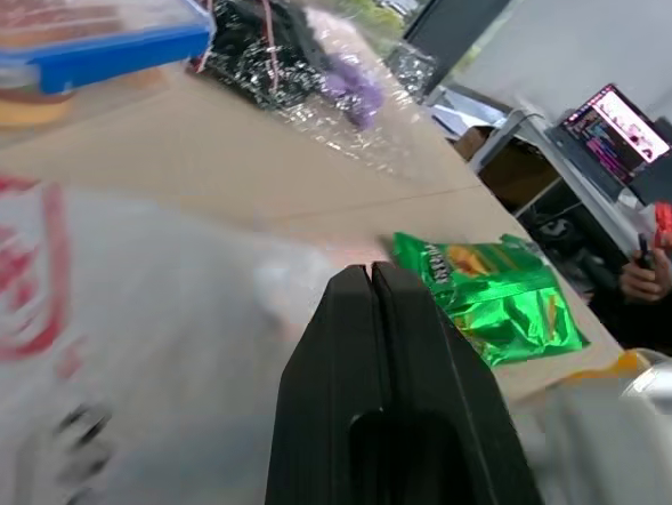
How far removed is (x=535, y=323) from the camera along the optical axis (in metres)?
0.405

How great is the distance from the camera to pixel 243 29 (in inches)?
16.50

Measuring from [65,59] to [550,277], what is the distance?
41.7 centimetres

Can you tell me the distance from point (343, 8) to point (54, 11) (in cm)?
39.9

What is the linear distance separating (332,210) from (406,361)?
31.7 centimetres

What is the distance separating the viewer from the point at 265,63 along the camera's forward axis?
42.9 centimetres

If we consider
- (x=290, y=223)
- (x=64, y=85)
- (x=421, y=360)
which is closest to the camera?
(x=421, y=360)

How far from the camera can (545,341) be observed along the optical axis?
1.349ft

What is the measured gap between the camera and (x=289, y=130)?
1.380ft

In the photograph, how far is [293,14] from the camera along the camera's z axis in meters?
0.458

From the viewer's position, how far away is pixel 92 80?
0.847 feet

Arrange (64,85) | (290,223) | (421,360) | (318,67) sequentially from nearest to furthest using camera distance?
(421,360)
(64,85)
(290,223)
(318,67)

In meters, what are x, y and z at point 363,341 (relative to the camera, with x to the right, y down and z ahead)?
(0.004, 0.013, 0.068)

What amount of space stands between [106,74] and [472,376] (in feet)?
0.935

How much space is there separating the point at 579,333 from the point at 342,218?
263 mm

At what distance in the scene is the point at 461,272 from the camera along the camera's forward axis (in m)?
0.389

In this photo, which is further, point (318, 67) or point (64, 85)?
point (318, 67)

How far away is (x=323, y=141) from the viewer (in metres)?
0.435

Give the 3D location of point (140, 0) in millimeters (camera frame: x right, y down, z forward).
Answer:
(-133, -172, 298)

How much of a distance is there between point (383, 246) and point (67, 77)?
25.7 centimetres

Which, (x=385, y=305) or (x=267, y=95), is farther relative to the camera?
(x=267, y=95)

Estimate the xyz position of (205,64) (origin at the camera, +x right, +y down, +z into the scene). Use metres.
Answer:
(-0.119, -0.172, 0.403)

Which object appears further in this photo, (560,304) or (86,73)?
(560,304)
